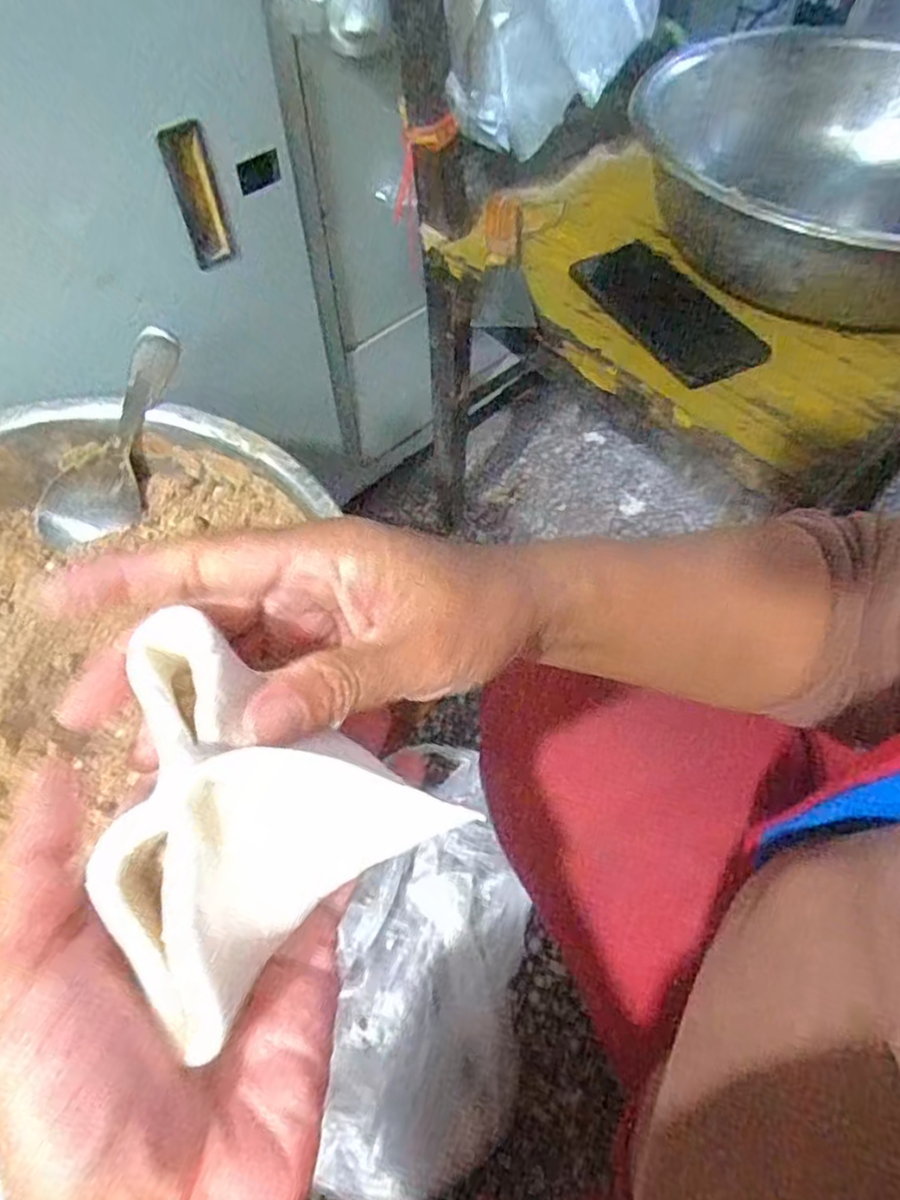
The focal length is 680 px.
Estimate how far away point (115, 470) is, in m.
0.491
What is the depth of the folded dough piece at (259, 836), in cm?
19.4
